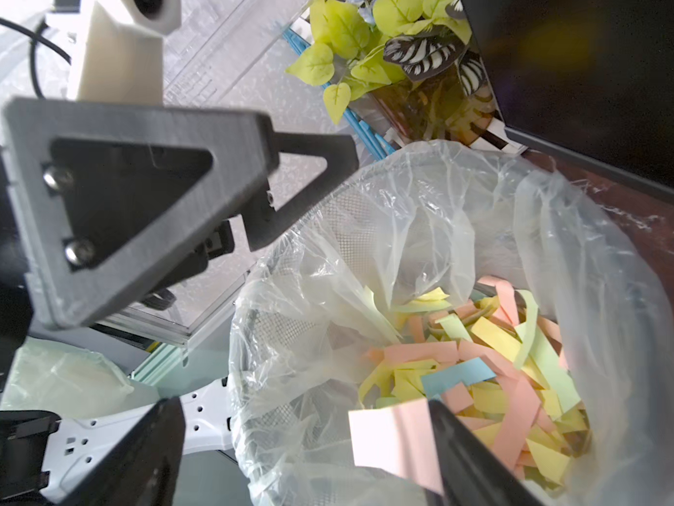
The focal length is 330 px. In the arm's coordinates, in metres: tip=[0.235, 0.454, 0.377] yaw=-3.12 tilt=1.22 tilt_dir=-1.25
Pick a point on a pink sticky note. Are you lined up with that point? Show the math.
Pink sticky note: pixel (406, 436)
Going straight down, the gripper lands at: (356, 426)
Offset right in the picture ≈ 0.022 m
Offset up in the picture ≈ -0.004 m
Picture right, in the arm's axes = (cos(yaw), sin(yaw)) = (cos(-3.12), sin(-3.12)) = (-1.000, -0.022)
Picture up, in the arm's axes = (-sin(yaw), cos(yaw)) = (0.022, -1.000)
Move = offset right × picture right + offset up × picture up = 0.022 × (-1.000, -0.022) + (-0.004) × (0.022, -1.000) = (-0.022, 0.004) m
New position = tip + move = (0.235, 0.454) + (-0.022, 0.004) = (0.213, 0.458) m
Length of the move = √((-0.022)² + 0.004²) = 0.022 m
Lined up (within 0.02 m)? 0.022 ≥ 0.02, so no
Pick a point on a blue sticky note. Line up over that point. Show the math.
Blue sticky note: pixel (468, 373)
Going straight down, the gripper lands at: (356, 426)
Offset right in the picture ≈ -0.013 m, after correcting for the viewing angle (in raw pixels, the point is right of the landing spot)
Offset up in the picture ≈ 0.070 m
Picture right, in the arm's axes = (cos(yaw), sin(yaw)) = (cos(-3.12), sin(-3.12)) = (-1.000, -0.022)
Picture up, in the arm's axes = (-sin(yaw), cos(yaw)) = (0.022, -1.000)
Move = offset right × picture right + offset up × picture up = -0.013 × (-1.000, -0.022) + 0.070 × (0.022, -1.000) = (0.015, -0.070) m
New position = tip + move = (0.235, 0.454) + (0.015, -0.070) = (0.250, 0.384) m
Length of the move = √(0.015² + (-0.070)²) = 0.072 m
Already lined up (within 0.02 m)? 0.072 ≥ 0.02, so no
